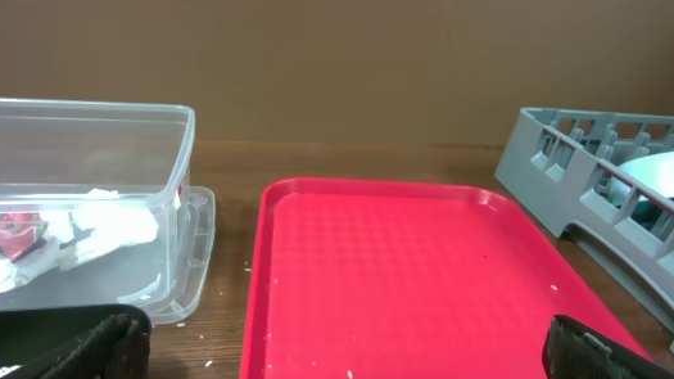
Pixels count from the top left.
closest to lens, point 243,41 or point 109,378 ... point 109,378
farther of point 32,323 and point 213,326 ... point 213,326
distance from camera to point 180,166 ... 312 mm
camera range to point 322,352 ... 296 mm
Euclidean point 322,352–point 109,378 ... 230 mm
